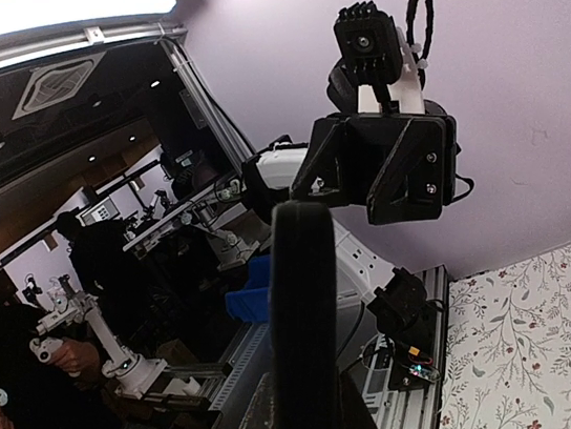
the point at 459,417 z distance from camera:
39.7 centimetres
the point at 342,139/the point at 195,372 farther from lens:
the point at 195,372
deeper object, the point at 527,185 vs the point at 136,199:
the point at 136,199
depth to the point at 130,361:
91.2 centimetres
depth to the point at 355,415:
7.0 centimetres
